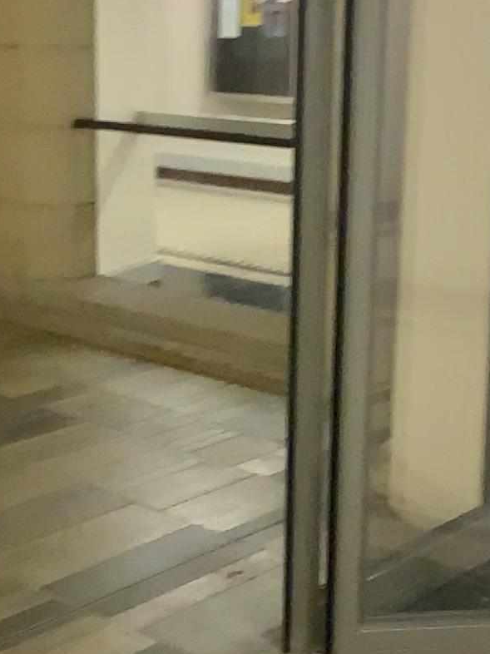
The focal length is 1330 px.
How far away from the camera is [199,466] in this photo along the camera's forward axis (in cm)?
441

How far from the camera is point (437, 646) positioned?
3.04m

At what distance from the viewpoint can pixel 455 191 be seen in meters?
3.69

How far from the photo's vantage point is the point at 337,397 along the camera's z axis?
9.45 ft

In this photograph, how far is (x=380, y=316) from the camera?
112 inches

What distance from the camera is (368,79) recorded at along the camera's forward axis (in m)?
2.72

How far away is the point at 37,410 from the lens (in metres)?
4.92
